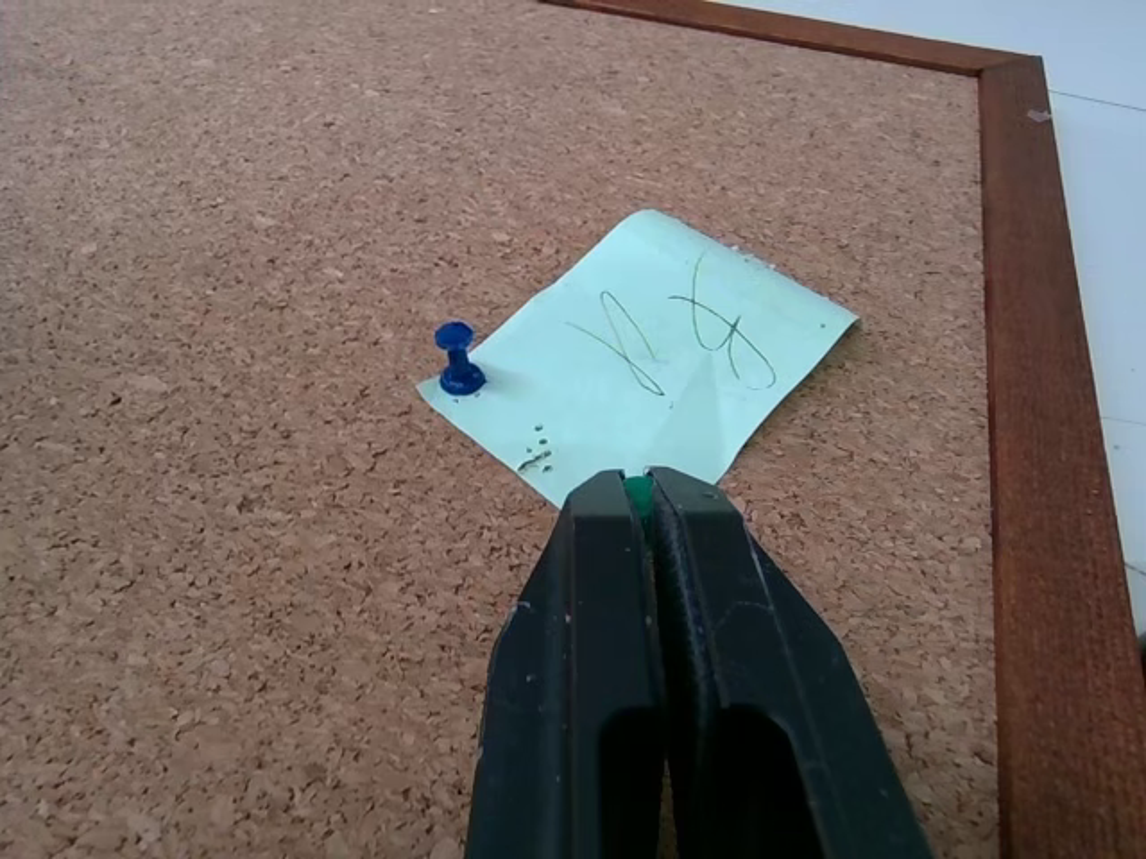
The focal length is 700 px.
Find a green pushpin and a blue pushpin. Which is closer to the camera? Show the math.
Green pushpin: pixel (636, 485), depth ~ 9.6 cm
Blue pushpin: pixel (461, 360), depth ~ 12.2 cm
Comparison: 9.6 < 12.2
Closer to the camera: green pushpin
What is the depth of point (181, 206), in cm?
15.8
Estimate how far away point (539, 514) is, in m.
0.110
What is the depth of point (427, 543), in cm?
10.6
